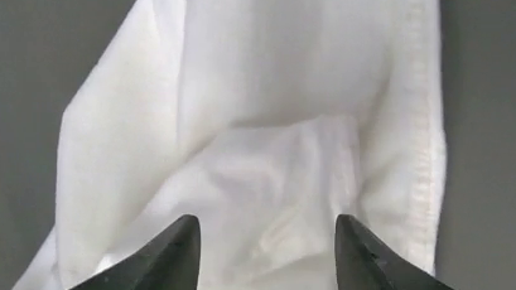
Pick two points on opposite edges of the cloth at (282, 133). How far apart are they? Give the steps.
Physical size ≈ 18.8 cm
Edges: (91, 71), (441, 185)
Size in pixels = √((441 - 91)² + (185 - 71)²) = 368 px
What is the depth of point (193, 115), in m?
0.23
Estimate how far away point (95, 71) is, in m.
0.27
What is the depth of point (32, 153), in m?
0.32
